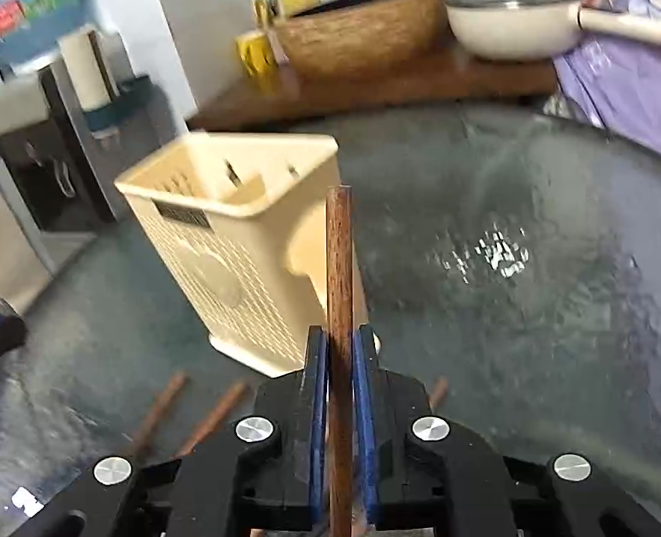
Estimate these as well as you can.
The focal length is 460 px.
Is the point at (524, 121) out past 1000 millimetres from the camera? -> No
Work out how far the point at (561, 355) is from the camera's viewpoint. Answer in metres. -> 0.276 metres
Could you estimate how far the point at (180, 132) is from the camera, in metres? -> 1.106 metres
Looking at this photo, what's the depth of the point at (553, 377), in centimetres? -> 26.6 centimetres
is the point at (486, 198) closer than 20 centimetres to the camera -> No
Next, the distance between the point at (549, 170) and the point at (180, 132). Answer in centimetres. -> 93.7 centimetres
